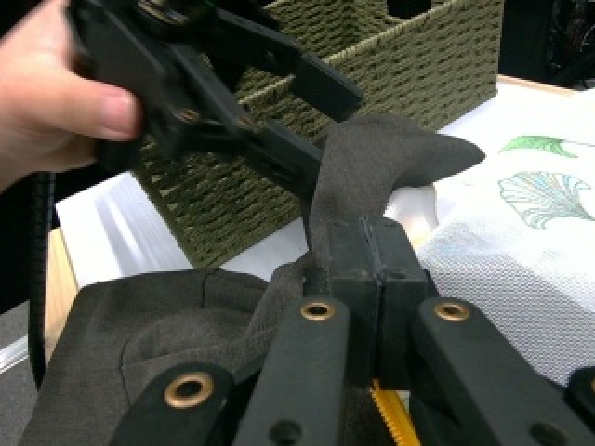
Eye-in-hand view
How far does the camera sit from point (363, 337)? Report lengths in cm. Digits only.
8.2

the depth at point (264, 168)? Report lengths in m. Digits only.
0.176

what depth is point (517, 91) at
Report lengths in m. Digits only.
0.438

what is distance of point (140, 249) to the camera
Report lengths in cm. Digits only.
39.7

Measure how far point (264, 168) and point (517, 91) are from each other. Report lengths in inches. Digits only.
15.4

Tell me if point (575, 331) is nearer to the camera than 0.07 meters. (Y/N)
N

